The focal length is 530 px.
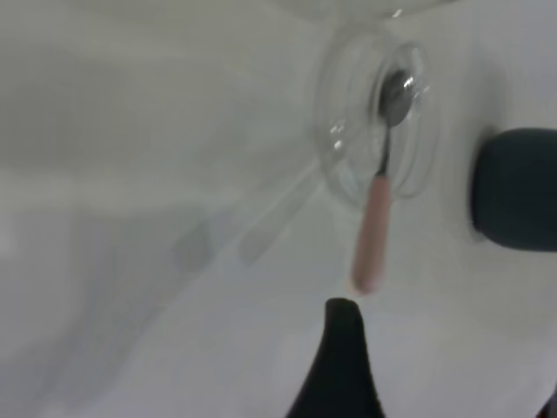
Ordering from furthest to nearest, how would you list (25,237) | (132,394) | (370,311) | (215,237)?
(370,311), (215,237), (132,394), (25,237)

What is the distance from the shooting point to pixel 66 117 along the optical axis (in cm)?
14.7

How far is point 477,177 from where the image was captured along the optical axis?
1.275 ft

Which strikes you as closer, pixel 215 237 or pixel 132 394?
pixel 132 394

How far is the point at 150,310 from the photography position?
0.575 ft

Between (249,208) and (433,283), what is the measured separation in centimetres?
19.6

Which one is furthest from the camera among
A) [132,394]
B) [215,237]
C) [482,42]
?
[482,42]

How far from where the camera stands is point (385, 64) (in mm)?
278

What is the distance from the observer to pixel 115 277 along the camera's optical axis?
6.45 inches

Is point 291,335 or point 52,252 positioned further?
point 291,335

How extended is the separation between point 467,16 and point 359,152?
0.526ft

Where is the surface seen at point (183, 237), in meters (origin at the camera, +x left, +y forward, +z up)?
(0.035, 0.184, -0.008)

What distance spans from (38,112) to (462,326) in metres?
0.358

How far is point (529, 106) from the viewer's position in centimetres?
49.6

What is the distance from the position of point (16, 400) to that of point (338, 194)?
0.161 meters

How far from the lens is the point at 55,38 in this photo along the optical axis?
14.3 cm

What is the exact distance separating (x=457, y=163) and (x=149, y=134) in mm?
258

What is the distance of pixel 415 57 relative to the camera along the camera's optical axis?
304 millimetres

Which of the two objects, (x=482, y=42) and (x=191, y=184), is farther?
(x=482, y=42)

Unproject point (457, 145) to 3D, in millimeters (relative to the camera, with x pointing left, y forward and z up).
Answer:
(-118, 367, 48)

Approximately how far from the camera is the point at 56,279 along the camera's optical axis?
0.149m

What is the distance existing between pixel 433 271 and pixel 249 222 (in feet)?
0.626

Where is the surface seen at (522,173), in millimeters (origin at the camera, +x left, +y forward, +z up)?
(-161, 363, 28)
